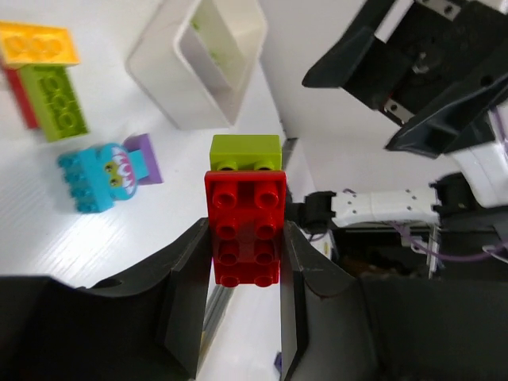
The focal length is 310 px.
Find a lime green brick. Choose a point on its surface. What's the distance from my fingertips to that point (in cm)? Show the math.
Where the fingertips would meet: at (241, 228), depth ≈ 14.9 cm
Lime green brick: at (46, 83), depth ≈ 26.2 cm
Ahead = object depth − fingertip depth = 26.2 − 14.9 = 11.3 cm
Right of the fingertips ≈ -17.0 cm
Down from the fingertips ≈ -11.0 cm
Distance = √(ahead² + right² + down²) = √(11.3² + (-17.0)² + (-11.0)²) = 23.2 cm
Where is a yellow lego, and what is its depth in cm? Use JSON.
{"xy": [27, 44], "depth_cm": 25.1}
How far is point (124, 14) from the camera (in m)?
0.393
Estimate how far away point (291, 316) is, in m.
0.076
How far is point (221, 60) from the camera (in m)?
0.534
